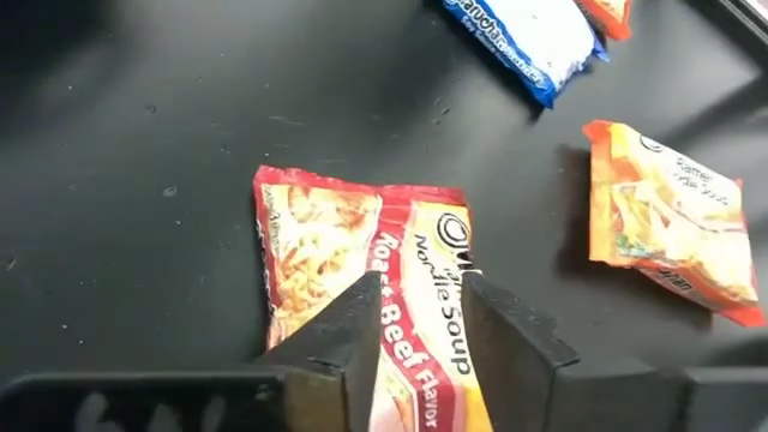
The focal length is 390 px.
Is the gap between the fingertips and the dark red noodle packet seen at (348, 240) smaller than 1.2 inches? No
